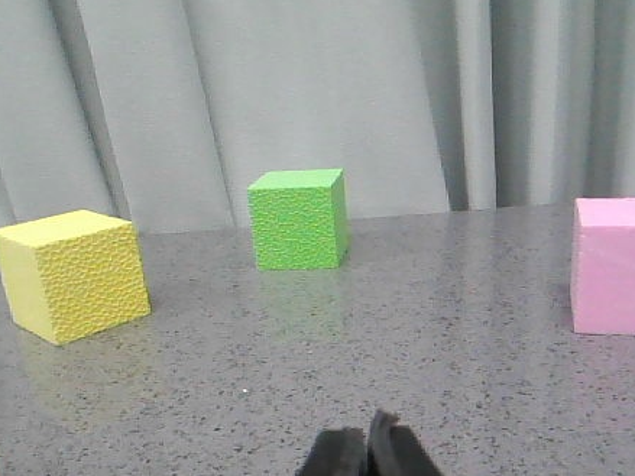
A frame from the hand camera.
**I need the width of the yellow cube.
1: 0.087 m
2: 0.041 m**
1: 0.087 m

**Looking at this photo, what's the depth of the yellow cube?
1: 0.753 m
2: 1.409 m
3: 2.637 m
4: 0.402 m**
4: 0.402 m

